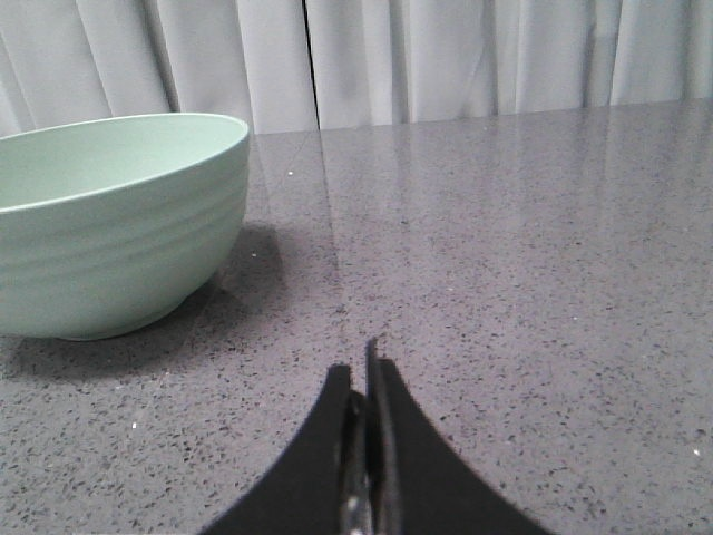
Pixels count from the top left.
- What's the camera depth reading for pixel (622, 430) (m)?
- 0.213 m
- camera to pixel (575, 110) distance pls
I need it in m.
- 0.702 m
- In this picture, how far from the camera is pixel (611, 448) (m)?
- 0.205 m
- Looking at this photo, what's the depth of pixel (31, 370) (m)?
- 0.287 m
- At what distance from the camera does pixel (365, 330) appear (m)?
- 0.292 m
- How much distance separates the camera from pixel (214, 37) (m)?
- 0.706 m
